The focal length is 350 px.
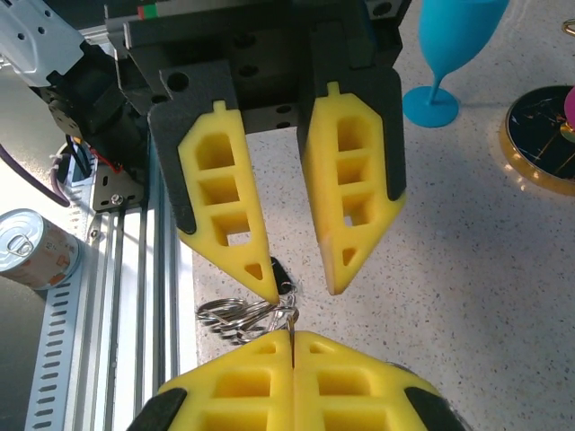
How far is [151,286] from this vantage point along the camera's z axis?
0.40 meters

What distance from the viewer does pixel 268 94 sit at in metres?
0.13

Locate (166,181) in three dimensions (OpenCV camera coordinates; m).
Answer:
(-0.036, -0.011, 0.103)

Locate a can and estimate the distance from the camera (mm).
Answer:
[31, 247], 362 mm

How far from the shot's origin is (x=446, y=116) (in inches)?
18.26

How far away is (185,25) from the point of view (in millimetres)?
99

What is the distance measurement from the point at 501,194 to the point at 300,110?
36.1 centimetres

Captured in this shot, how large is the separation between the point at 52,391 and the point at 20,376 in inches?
1.77

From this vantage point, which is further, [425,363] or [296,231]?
[296,231]

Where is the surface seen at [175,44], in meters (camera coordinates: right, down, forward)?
(-0.032, -0.050, 0.100)

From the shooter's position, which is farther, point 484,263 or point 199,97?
point 484,263

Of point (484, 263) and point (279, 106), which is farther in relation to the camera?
point (484, 263)

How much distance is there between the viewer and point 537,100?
0.44 metres

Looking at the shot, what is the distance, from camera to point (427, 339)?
34.2cm

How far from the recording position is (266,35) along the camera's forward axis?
0.340ft

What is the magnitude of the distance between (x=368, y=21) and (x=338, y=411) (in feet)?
0.36

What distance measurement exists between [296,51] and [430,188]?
13.78 inches

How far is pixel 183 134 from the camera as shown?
0.10m
